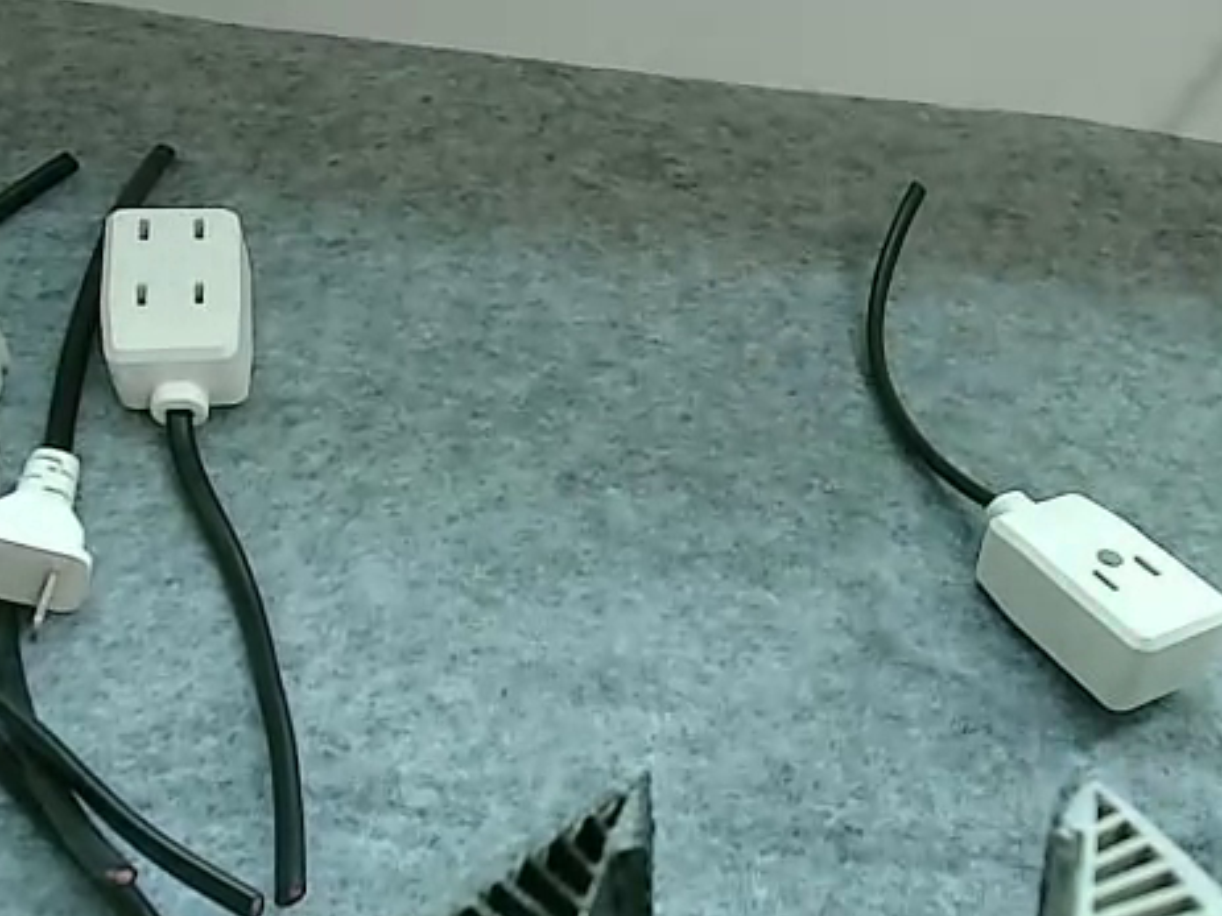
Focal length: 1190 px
**Question:** Whats the length of the single outlet socket seen at <1104, 600>
Give it in cm. Reply in plain English.
**Answer:** It measures roughly 5.6cm.

**Question:** From this photo, how wide is the single outlet socket seen at <1104, 600>? Give it in cm. Reply in plain English.
**Answer:** About 3.3cm, judging by the image.

**Question:** Taking depth into account, what's the distance between the single outlet socket seen at <1104, 600> and the white double outlet socket seen at <170, 307>? Give it in cm. Reply in plain English.
**Answer:** I'd say 21.0cm.

